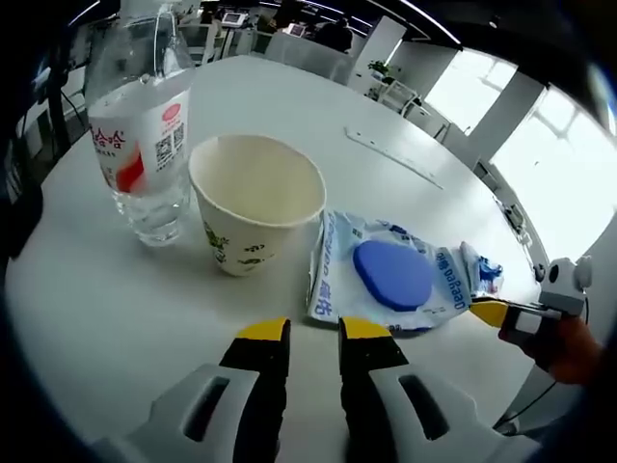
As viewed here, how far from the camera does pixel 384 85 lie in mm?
2405

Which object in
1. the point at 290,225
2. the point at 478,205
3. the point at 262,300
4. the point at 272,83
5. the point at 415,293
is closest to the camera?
the point at 290,225

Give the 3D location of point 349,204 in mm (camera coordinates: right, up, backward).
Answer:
(42, 29, -239)

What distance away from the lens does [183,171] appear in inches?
4.06

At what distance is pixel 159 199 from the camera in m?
0.09

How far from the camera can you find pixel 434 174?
47.5 cm

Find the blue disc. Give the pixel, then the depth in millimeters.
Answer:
[390, 275], 183 millimeters

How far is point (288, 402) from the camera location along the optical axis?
0.328 feet

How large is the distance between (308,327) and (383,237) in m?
0.13

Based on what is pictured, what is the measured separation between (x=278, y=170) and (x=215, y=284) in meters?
0.09

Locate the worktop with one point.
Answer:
[96,318]

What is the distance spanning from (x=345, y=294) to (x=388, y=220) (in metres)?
0.13

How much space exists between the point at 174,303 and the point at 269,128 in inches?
10.34

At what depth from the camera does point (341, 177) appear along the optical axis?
0.875ft

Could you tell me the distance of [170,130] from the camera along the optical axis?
7.0cm

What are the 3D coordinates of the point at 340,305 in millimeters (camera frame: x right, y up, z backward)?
(21, -61, -155)

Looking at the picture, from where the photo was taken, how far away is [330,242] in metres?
0.17

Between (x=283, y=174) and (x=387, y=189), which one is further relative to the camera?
(x=387, y=189)

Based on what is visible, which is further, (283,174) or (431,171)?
(431,171)
